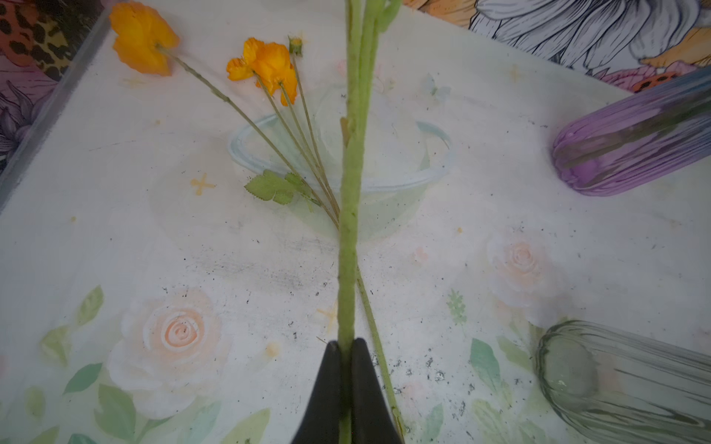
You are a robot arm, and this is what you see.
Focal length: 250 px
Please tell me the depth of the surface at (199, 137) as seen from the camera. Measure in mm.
About 275 millimetres.
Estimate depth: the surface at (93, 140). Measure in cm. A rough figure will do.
About 25 centimetres.
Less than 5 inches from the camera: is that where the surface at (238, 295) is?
No.
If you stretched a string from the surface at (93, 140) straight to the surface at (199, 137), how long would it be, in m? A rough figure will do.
0.10 metres
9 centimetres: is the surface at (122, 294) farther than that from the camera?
Yes.
